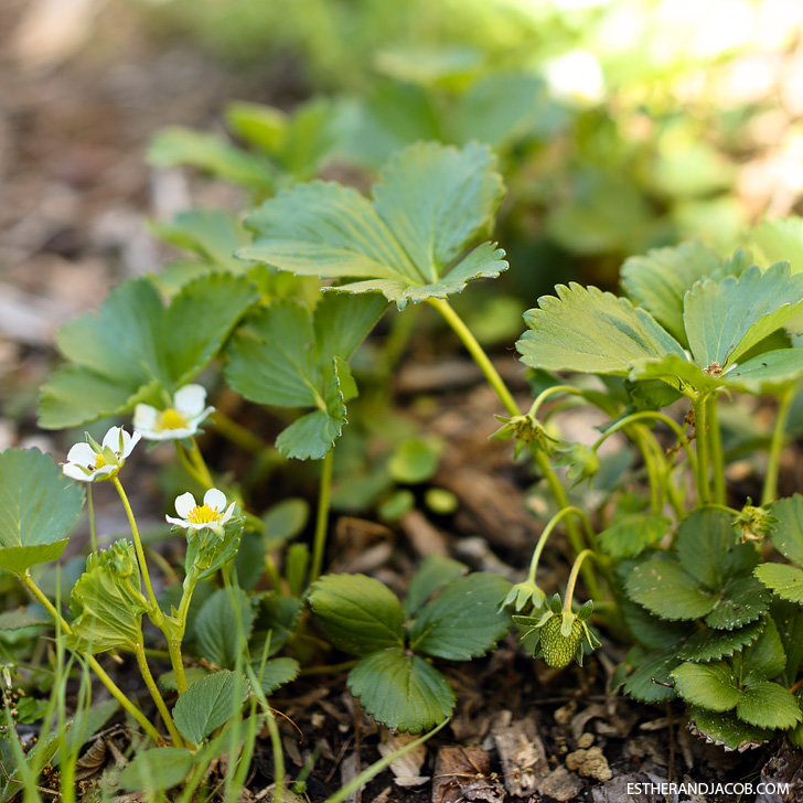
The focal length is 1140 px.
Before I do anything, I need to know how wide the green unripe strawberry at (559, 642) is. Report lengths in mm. 15
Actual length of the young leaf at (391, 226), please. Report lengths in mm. 92
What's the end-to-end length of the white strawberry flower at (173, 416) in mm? 26
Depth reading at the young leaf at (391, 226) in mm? 410
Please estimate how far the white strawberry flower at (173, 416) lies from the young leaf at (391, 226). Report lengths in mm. 103
